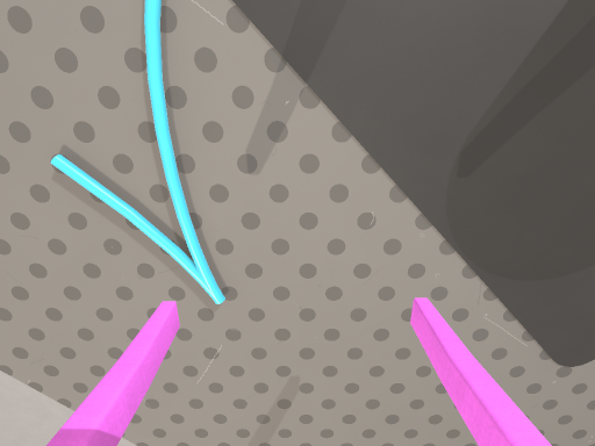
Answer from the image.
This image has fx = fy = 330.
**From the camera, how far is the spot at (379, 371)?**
19.3 centimeters.

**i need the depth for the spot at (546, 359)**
18.9 centimeters.

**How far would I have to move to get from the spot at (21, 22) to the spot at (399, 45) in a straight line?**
14.3 centimeters.

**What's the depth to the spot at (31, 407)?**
150.0 centimeters.

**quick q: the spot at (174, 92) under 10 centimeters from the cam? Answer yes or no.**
No.

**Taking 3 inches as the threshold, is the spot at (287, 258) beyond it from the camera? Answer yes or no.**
Yes.

